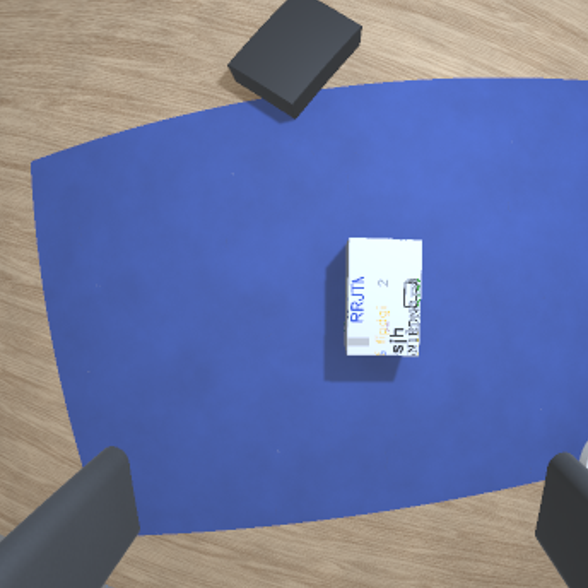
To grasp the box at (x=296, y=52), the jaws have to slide left.
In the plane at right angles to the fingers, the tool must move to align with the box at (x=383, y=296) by 3.6 centimeters right and 2.2 centimeters up.
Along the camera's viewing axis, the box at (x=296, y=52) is 37.8 centimeters out.
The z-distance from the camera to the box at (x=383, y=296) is 39.1 centimeters.
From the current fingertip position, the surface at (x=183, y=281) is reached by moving 15.6 centimeters left, 3.5 centimeters up and 37.0 centimeters forward.
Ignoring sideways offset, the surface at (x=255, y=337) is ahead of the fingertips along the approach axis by 36.9 centimeters.
